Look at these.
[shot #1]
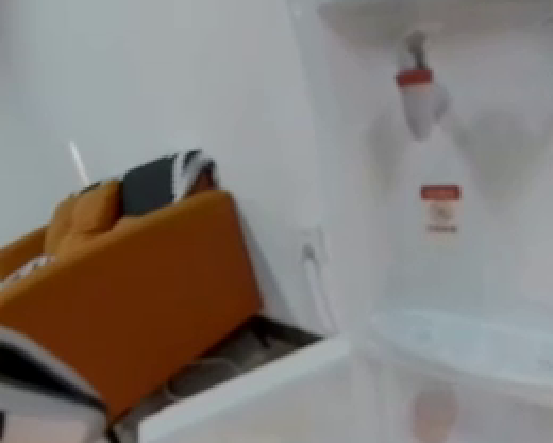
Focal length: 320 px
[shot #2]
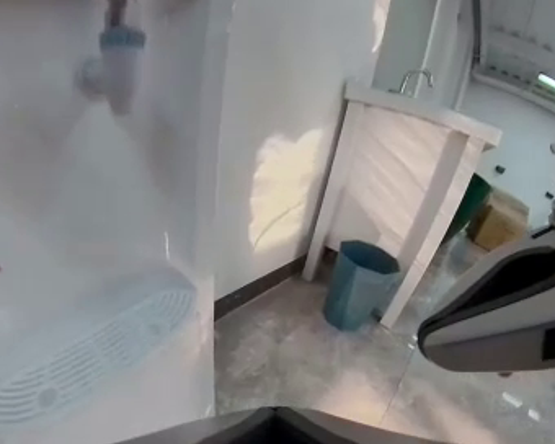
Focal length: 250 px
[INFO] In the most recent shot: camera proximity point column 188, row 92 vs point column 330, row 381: point column 188, row 92
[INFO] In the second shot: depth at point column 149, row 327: 204 millimeters
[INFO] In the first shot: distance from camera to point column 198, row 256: 818 millimeters
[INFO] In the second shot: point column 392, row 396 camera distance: 599 millimeters
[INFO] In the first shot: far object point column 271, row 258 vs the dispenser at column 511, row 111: point column 271, row 258
